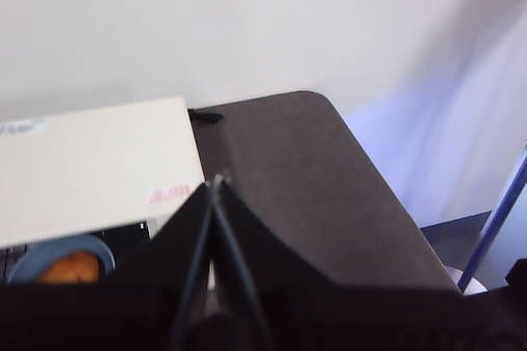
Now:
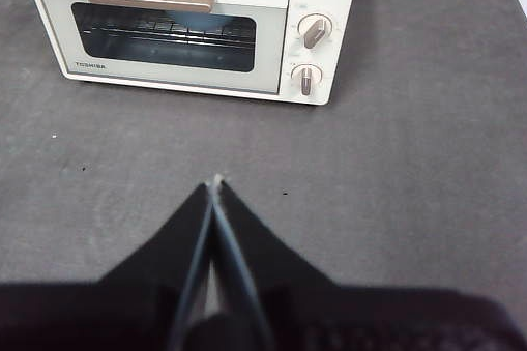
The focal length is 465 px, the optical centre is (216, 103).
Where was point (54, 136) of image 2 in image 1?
out of view
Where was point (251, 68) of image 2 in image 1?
hidden
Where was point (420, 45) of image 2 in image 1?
[277, 186]
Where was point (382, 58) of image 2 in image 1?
hidden
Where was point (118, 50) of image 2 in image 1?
out of view
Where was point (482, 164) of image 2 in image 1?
hidden
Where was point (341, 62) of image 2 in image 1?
hidden
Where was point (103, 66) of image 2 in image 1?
out of view
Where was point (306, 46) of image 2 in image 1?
hidden
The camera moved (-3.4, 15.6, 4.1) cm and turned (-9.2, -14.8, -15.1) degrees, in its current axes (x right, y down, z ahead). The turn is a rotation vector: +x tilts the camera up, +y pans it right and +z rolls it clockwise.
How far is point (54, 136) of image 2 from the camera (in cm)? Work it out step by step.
In image 1: out of view, so can't triangulate
Depth ≈ 60.6 cm
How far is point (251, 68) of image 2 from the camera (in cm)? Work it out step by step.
In image 1: hidden, so can't triangulate
Depth ≈ 58.1 cm
